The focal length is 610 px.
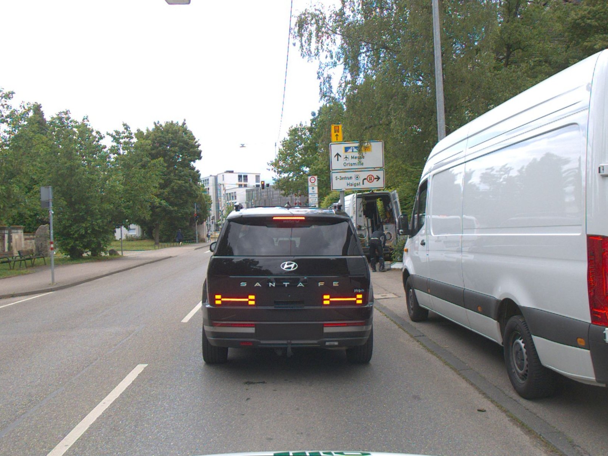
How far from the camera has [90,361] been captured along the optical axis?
700 centimetres

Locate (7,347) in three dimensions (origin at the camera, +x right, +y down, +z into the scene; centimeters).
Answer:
(-404, 155, 828)

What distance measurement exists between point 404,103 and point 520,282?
53.2 ft

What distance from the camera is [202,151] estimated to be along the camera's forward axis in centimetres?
5978

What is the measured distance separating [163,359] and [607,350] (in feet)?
15.4

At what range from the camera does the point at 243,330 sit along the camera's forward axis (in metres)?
5.98

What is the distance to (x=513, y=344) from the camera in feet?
18.9

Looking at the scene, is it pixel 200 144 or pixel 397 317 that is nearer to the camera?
pixel 397 317

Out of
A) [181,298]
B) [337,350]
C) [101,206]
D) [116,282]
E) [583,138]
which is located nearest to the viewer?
[583,138]

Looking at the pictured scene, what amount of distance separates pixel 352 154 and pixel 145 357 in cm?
1675

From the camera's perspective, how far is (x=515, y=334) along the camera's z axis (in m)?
5.68

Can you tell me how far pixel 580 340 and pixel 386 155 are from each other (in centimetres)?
2144

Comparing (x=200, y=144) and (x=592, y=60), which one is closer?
(x=592, y=60)

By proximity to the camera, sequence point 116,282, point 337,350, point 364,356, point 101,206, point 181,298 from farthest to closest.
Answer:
point 101,206, point 116,282, point 181,298, point 364,356, point 337,350

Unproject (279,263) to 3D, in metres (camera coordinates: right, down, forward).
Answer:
(-0.24, 0.33, 6.00)

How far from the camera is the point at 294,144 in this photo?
61.8 meters

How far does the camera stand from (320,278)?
6.07 m

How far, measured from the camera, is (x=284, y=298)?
6092 millimetres

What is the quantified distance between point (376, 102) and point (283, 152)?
139ft

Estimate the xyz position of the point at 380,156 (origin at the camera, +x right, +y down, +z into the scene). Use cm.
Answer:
(285, -253, 2290)

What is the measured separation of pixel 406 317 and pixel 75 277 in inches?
613

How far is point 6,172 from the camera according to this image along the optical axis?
70.0ft

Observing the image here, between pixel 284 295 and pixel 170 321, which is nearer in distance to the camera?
pixel 284 295
